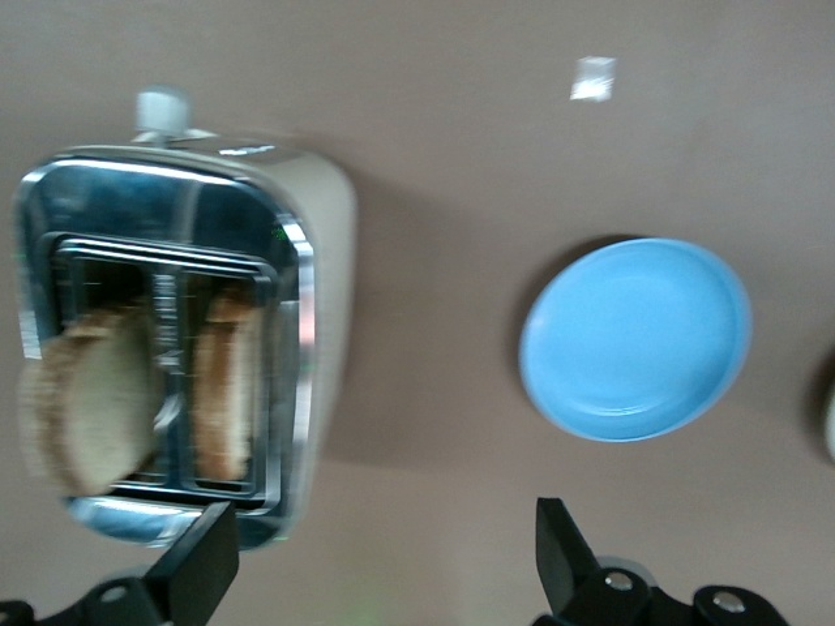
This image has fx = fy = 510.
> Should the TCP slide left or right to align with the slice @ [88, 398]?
left
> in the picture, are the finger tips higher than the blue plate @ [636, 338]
no
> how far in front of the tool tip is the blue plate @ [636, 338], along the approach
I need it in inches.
11.9 in
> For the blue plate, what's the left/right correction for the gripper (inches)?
right 8.1 in
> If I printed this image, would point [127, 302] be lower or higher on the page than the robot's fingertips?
higher
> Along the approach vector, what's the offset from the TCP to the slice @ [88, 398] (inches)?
3.4 in
